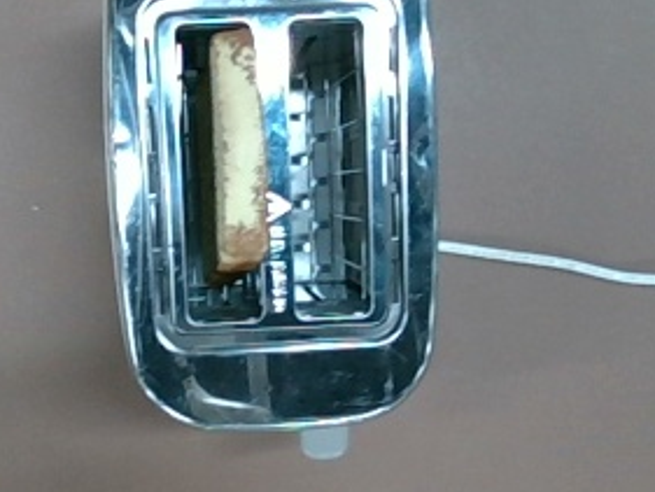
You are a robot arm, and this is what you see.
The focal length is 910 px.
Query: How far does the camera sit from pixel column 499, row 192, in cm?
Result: 62.3 cm
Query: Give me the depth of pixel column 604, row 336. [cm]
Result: 63.8 cm
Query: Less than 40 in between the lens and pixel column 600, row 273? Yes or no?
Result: Yes
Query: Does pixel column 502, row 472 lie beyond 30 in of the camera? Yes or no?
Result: No
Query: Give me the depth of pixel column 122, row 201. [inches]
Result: 16.5 in
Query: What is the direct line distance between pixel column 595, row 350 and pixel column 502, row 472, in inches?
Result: 4.1 in
